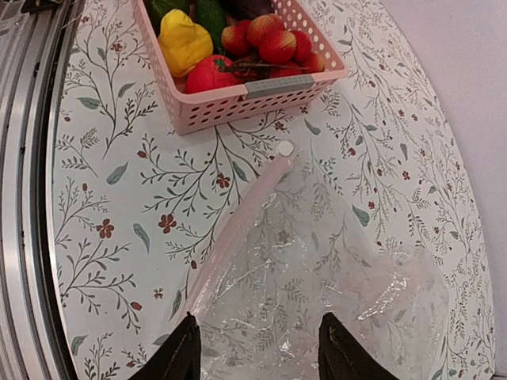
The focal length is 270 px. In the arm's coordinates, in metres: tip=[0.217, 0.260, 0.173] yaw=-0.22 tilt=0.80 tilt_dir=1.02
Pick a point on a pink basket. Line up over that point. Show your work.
Pink basket: pixel (194, 112)
Spot straight below the gripper: (203, 292)
Offset right in the picture: about -0.019 m
Offset up in the picture: about 0.165 m
Picture right, in the arm's axes = (cos(yaw), sin(yaw)) = (cos(-0.22), sin(-0.22)) = (0.976, -0.218)
Picture up, in the arm's axes = (-sin(yaw), cos(yaw)) = (0.218, 0.976)
Move = offset right * picture right + offset up * picture up = -0.019 * (0.976, -0.218) + 0.165 * (0.218, 0.976) = (0.017, 0.165) m
Target = tip + move = (0.217, 0.260) + (0.017, 0.165) = (0.234, 0.425) m
Distance to move = sqrt(0.017^2 + 0.165^2) = 0.166 m
Already lined up (within 0.02 m)? 0.166 >= 0.02, so no
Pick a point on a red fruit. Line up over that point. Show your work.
Red fruit: pixel (277, 49)
Spot straight below the gripper: (203, 292)
Offset right in the picture: about 0.048 m
Offset up in the picture: about 0.217 m
Picture right, in the arm's axes = (cos(yaw), sin(yaw)) = (cos(-0.22), sin(-0.22)) = (0.976, -0.218)
Picture up, in the arm's axes = (-sin(yaw), cos(yaw)) = (0.218, 0.976)
Move = offset right * picture right + offset up * picture up = 0.048 * (0.976, -0.218) + 0.217 * (0.218, 0.976) = (0.094, 0.201) m
Target = tip + move = (0.217, 0.260) + (0.094, 0.201) = (0.311, 0.461) m
Distance to move = sqrt(0.094^2 + 0.201^2) = 0.222 m
Already lined up (within 0.02 m)? 0.222 >= 0.02, so no
